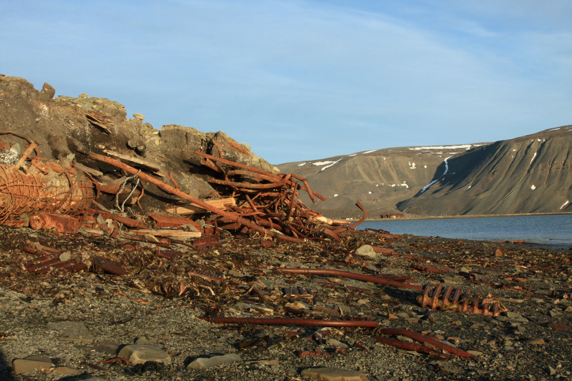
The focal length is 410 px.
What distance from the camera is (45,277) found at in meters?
3.62

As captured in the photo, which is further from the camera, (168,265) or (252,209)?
(252,209)

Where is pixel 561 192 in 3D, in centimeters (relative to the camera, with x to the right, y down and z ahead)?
(4768, 29, 7112)

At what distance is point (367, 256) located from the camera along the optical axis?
7.80m

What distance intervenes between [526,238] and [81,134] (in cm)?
2162

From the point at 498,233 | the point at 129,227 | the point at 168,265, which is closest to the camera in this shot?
the point at 168,265

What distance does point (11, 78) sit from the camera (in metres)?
7.11

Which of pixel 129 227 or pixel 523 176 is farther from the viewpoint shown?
pixel 523 176

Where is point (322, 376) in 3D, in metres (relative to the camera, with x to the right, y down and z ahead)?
(0.21, 1.07, 2.36)

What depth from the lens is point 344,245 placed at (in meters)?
8.26

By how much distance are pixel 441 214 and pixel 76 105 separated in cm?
7883

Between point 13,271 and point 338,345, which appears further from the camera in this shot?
point 13,271

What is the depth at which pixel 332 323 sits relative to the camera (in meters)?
3.24

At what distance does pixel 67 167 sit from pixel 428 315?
5563 mm

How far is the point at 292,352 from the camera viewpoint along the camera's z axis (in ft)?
9.00

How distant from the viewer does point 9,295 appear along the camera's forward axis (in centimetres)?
316

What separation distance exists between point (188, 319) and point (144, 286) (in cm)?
85

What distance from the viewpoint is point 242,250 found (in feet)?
21.6

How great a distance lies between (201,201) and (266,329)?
188 inches

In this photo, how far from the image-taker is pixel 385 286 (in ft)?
17.1

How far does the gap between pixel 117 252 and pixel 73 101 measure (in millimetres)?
5082

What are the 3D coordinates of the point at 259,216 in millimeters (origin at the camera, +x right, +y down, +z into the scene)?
(-554, 544, 8602)

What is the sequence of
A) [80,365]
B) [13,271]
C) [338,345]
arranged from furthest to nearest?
[13,271]
[338,345]
[80,365]
